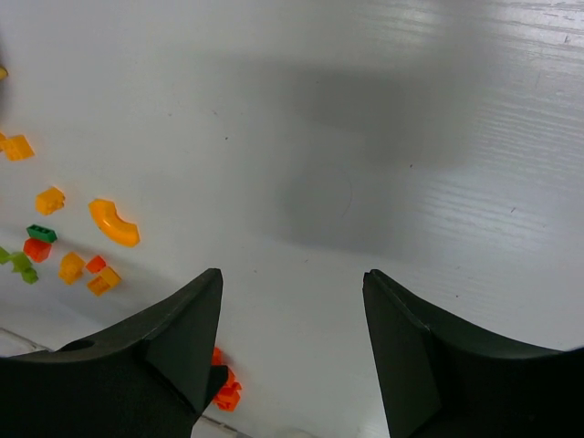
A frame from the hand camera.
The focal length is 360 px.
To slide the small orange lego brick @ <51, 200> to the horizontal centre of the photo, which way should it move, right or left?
right
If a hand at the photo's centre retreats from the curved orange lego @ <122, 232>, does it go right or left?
right
